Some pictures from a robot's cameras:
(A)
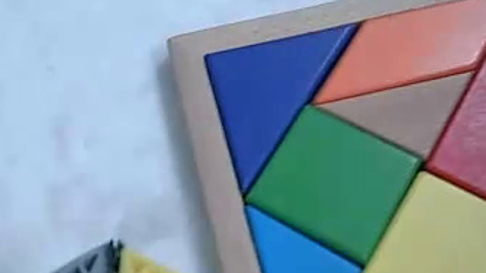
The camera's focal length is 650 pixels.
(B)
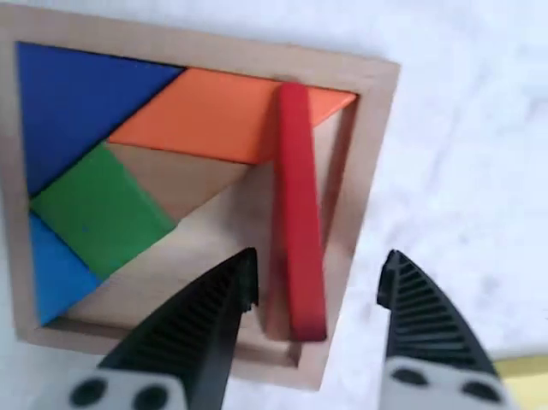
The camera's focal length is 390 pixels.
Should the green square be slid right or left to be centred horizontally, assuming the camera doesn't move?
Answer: right
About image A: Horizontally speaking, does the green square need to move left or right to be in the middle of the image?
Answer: left
